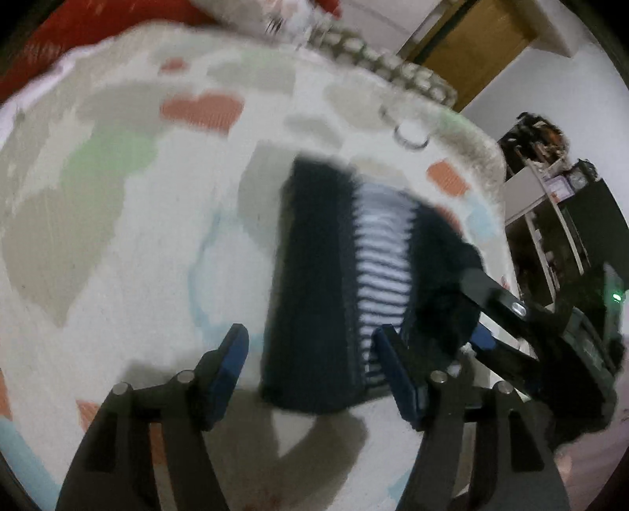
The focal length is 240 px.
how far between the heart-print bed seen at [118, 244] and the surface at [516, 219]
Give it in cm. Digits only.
177.7
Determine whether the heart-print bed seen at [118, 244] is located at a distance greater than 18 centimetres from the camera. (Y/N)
N
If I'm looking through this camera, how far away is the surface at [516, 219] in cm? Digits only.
112.9
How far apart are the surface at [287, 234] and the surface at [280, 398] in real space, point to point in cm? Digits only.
10.8
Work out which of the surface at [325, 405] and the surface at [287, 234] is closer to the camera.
surface at [325, 405]
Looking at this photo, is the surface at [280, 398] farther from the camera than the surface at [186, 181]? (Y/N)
N
